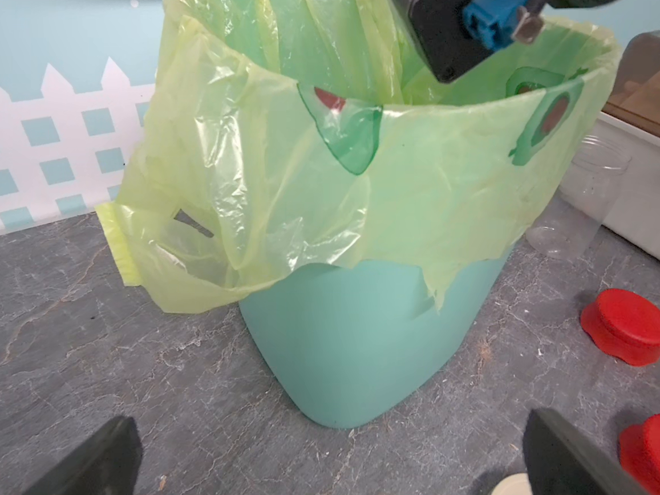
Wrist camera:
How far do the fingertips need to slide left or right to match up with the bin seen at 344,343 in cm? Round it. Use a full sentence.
To line the gripper up with the bin seen at 344,343, it needs to move 1 cm to the right.
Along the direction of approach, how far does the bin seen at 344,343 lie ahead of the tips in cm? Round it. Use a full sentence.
Moving straight along its axis, the tool tip reaches the level of the bin seen at 344,343 after 10 cm.
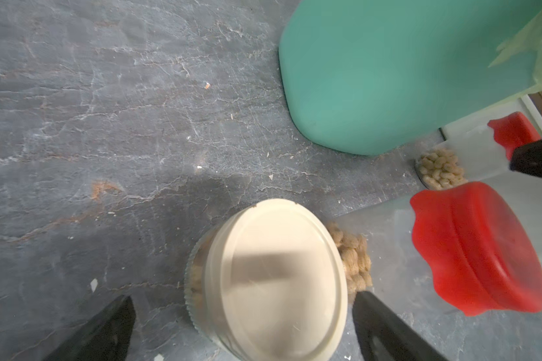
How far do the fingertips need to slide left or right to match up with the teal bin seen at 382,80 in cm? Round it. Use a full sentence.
To line the gripper up with the teal bin seen at 382,80, it needs to move 12 cm to the right.
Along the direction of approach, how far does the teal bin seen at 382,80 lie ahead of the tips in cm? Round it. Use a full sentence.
Moving straight along its axis, the tool tip reaches the level of the teal bin seen at 382,80 after 14 cm.
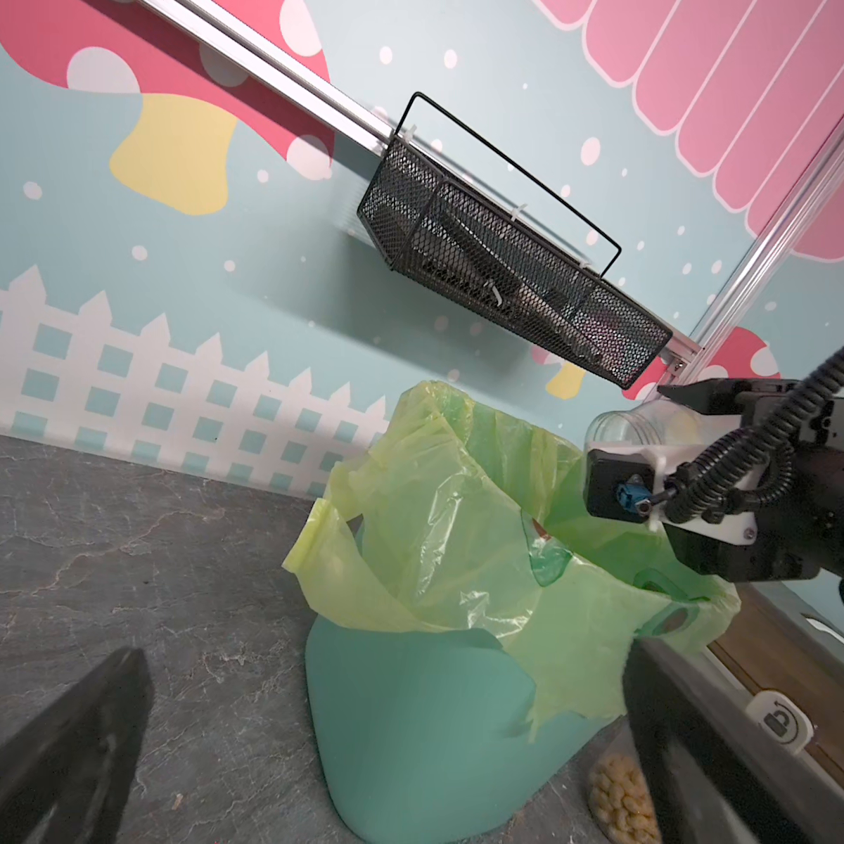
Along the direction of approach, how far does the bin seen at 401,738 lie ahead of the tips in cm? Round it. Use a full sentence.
Moving straight along its axis, the tool tip reaches the level of the bin seen at 401,738 after 11 cm.
